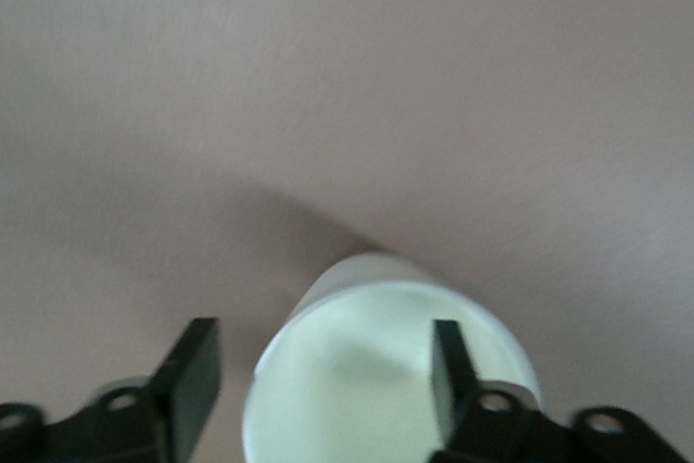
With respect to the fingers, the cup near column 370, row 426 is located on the right.
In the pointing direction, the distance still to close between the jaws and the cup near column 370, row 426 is 37mm.
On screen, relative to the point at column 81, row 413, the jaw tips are higher.
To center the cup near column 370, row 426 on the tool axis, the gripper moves 14mm right and 40mm down.
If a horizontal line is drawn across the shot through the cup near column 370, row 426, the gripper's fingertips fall above it.
